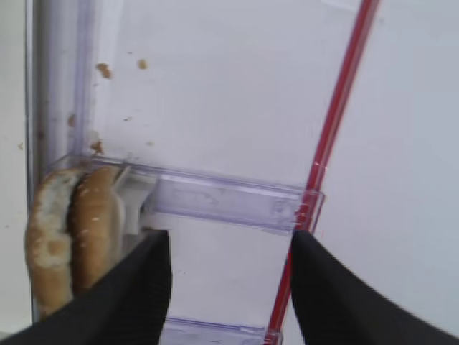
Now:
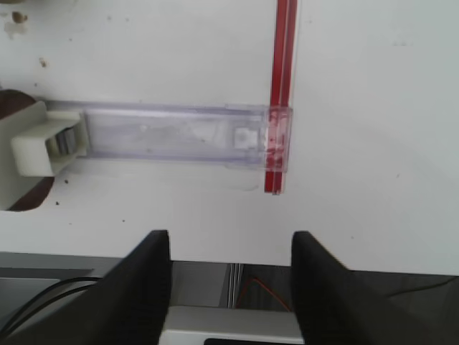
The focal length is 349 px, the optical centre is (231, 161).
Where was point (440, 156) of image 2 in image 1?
out of view
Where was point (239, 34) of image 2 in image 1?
[256, 289]
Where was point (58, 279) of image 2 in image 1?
out of view
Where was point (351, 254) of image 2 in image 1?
out of view
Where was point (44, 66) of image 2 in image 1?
hidden
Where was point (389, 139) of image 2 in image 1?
out of view
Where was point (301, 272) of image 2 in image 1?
on the gripper
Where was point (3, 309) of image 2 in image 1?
out of view
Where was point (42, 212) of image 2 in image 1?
out of view
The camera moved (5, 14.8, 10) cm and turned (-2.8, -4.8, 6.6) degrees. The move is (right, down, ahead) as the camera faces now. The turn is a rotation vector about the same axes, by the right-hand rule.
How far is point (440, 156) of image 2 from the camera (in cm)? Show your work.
In image 1: out of view, so can't triangulate
Depth by eye ≈ 20.2 cm
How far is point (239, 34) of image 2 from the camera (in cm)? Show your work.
In image 1: (256, 289)
Lens distortion: small
With the camera's turn undone = (256, 289) rotated by (2.8, 4.8, -6.6) degrees = (298, 266)
Parallax in y = 266 - 34 = 232 px
Pixels from centre = 266 - 161 = 105 px
Depth = (focal length * move down - pixels from centre * move ahead) / parallax = (349 * 14.8 - 105 * 10) / 232 = (5165.2 - 1050) / 232 = 4115.2 / 232 = 17.7 cm
